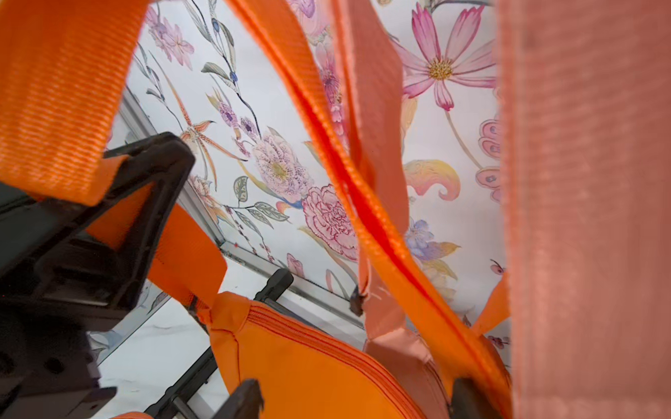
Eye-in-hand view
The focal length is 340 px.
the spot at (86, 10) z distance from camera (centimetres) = 8
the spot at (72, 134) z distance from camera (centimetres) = 9
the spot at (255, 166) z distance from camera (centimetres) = 53
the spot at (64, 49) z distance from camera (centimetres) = 9
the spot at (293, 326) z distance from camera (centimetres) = 25
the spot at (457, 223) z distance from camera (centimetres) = 34
